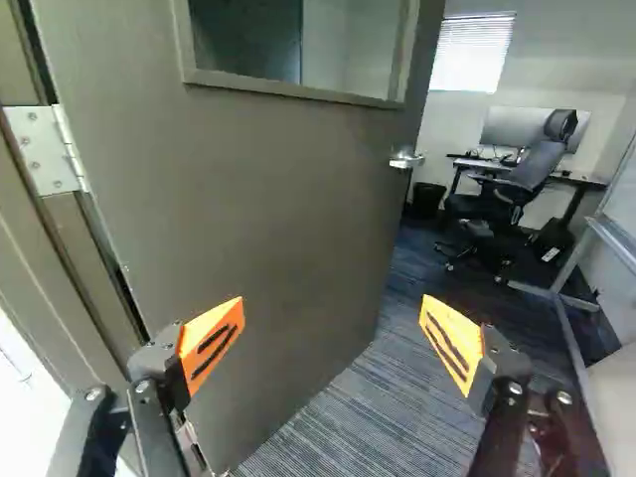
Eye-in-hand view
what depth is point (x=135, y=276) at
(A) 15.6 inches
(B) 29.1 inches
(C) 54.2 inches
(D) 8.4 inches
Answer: (A)
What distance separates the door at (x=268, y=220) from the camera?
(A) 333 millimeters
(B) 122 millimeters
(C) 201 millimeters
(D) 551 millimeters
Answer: (D)
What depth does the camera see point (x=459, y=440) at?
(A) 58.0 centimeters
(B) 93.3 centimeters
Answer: (B)
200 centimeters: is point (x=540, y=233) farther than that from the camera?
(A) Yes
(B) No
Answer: (A)
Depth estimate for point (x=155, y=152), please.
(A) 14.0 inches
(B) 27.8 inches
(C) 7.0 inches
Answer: (A)
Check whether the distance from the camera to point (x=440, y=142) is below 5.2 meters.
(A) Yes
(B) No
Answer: (A)
